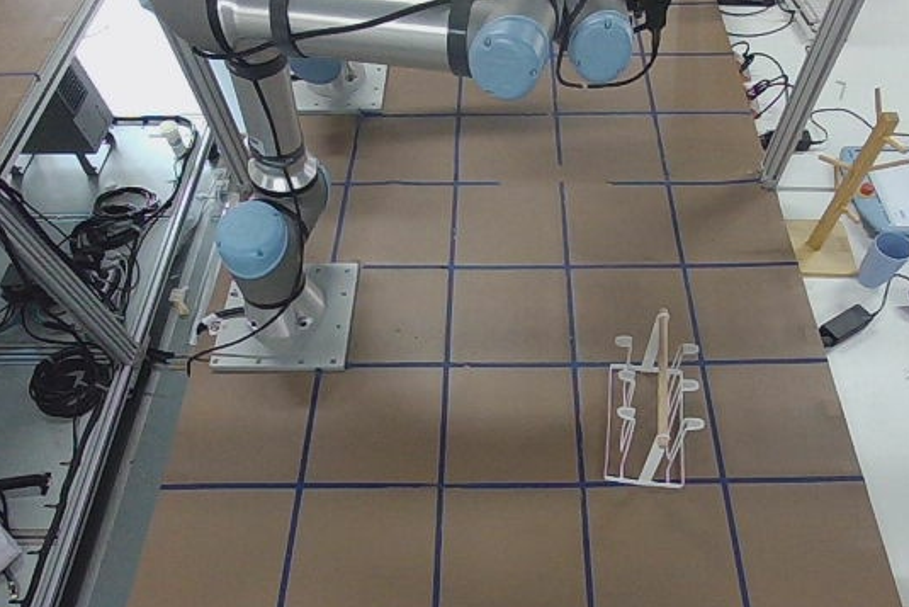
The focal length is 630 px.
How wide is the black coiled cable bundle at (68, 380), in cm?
24.5
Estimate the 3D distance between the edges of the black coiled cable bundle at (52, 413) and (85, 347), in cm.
22.0
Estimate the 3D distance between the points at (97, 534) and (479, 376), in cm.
141.1
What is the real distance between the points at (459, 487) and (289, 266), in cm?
47.7
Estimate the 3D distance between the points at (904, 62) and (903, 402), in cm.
115.5
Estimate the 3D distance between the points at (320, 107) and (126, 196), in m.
1.223
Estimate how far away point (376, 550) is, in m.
1.010
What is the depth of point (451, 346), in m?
1.203
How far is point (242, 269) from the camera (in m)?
1.035
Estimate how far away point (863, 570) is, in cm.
98.3
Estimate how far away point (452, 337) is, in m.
1.215
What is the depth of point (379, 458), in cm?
109.0
